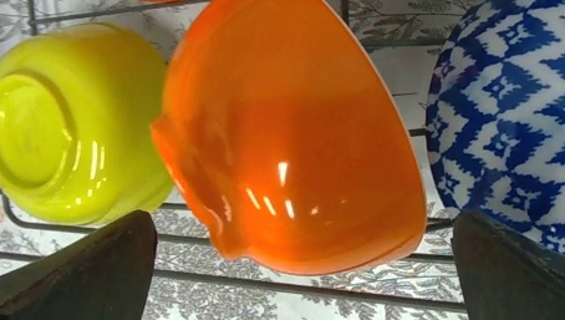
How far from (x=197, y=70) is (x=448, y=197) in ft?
0.289

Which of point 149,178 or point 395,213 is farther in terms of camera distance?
point 149,178

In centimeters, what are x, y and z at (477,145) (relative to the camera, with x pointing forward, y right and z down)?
(14.9, 5.5, -0.4)

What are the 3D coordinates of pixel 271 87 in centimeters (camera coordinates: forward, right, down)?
(15.5, -0.3, -2.1)

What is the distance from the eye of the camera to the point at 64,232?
366 millimetres

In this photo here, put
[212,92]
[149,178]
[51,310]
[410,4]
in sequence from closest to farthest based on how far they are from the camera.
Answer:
1. [51,310]
2. [212,92]
3. [410,4]
4. [149,178]

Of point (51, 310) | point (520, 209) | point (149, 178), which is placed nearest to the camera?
point (51, 310)

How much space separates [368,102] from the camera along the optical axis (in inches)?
5.91

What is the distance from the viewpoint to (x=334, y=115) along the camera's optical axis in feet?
0.499

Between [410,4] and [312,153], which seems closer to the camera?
[312,153]

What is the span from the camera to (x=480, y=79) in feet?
0.490

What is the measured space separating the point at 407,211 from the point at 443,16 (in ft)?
0.385

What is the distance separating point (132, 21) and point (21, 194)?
0.114m

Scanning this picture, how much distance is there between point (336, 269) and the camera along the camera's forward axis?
17.4 cm

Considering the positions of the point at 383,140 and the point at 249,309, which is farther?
the point at 249,309

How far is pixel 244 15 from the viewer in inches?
6.36

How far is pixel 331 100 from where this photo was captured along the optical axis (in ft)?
0.497

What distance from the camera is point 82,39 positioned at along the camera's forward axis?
0.265m

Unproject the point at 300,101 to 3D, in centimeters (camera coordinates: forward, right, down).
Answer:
(15.3, 0.5, -1.7)

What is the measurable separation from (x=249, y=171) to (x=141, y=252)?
0.040m

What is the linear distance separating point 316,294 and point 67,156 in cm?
14.4

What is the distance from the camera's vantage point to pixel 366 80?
14.9 centimetres

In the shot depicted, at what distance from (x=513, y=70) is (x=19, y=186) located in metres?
0.231
